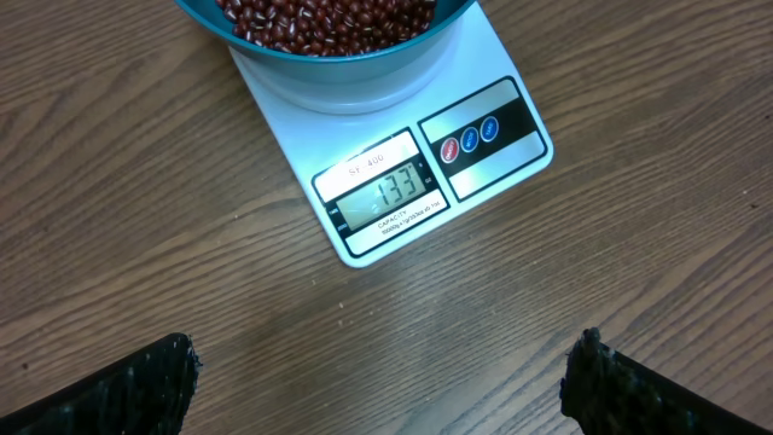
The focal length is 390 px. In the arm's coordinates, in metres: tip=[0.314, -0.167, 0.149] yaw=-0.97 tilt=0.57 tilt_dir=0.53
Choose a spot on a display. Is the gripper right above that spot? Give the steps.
Display: pixel (395, 187)
Spot straight below the gripper: (373, 300)
Error right in the image ≈ 0.012 m
Error up in the image ≈ 0.068 m
Image right, in the arm's axes = (cos(yaw), sin(yaw)) = (cos(-0.97), sin(-0.97)) = (0.565, -0.825)
Image up, in the arm's axes = (-sin(yaw), cos(yaw)) = (0.825, 0.565)
Move = error right × image right + error up × image up = 0.012 × (0.565, -0.825) + 0.068 × (0.825, 0.565) = (0.063, 0.029) m
New position = tip + move = (0.314, -0.167) + (0.063, 0.029) = (0.377, -0.138) m
Distance to move = √(0.063² + 0.029²) = 0.069 m
Lined up (within 0.02 m)? 0.069 ≥ 0.02, so no
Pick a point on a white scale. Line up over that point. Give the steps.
White scale: pixel (406, 144)
Spot straight below the gripper: (373, 300)
Error right in the image ≈ 0.018 m
Error up in the image ≈ 0.095 m
Image right, in the arm's axes = (cos(yaw), sin(yaw)) = (cos(-0.97), sin(-0.97)) = (0.565, -0.825)
Image up, in the arm's axes = (-sin(yaw), cos(yaw)) = (0.825, 0.565)
Move = error right × image right + error up × image up = 0.018 × (0.565, -0.825) + 0.095 × (0.825, 0.565) = (0.089, 0.039) m
New position = tip + move = (0.314, -0.167) + (0.089, 0.039) = (0.403, -0.128) m
Distance to move = √(0.089² + 0.039²) = 0.097 m
Already lined up (within 0.02 m)? 0.097 ≥ 0.02, so no
